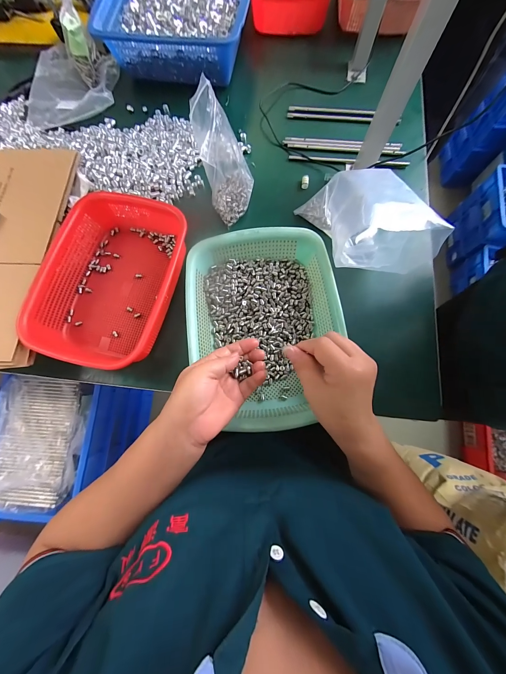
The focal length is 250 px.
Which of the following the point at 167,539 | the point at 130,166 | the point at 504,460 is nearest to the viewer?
the point at 167,539

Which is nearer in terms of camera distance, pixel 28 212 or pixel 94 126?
pixel 28 212

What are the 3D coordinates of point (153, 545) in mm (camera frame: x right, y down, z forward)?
(-80, 168, 201)

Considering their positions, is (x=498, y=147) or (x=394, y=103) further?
(x=498, y=147)

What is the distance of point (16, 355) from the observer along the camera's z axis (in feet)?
1.23

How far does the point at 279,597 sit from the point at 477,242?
5.279 feet

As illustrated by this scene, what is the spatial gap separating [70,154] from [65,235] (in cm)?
19.8

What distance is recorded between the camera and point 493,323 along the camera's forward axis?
46.5cm

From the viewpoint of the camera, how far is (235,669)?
126 millimetres

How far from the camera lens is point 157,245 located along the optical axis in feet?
1.55

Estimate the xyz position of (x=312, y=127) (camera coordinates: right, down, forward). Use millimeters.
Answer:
(129, -458, 546)

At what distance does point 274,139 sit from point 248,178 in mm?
142

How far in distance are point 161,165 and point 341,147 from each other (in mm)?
369

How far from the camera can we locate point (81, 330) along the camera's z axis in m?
0.45

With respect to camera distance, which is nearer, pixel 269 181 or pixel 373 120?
pixel 373 120

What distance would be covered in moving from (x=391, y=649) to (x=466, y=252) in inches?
64.14

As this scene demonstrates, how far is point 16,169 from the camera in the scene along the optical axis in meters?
0.48

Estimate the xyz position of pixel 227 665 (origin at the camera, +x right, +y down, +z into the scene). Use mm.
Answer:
(-13, 164, 124)

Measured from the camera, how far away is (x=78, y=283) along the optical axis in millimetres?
461

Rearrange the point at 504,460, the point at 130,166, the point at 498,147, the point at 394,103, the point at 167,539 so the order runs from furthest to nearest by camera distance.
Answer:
the point at 498,147 > the point at 504,460 > the point at 130,166 > the point at 394,103 > the point at 167,539

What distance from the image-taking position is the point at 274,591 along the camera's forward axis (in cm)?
17.2

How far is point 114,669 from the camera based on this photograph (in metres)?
0.13

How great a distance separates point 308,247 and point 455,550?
408mm
